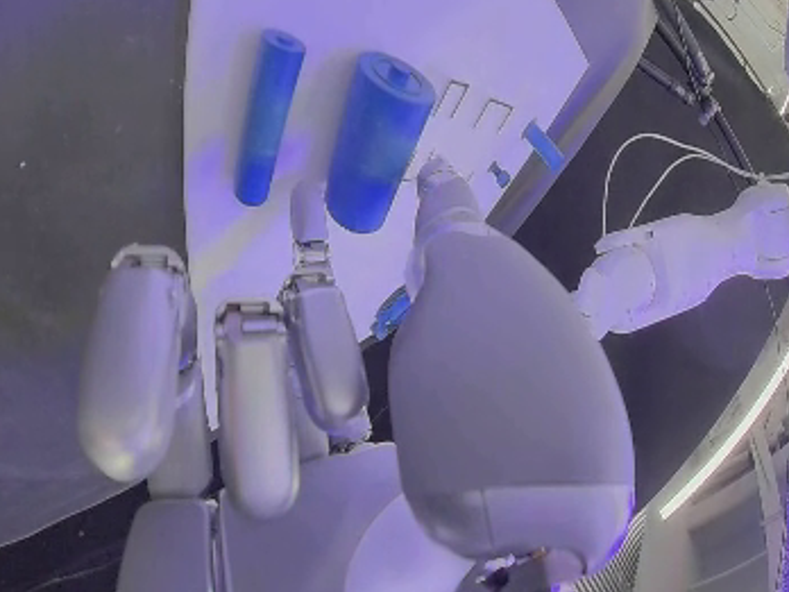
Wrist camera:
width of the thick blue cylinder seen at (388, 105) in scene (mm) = 29
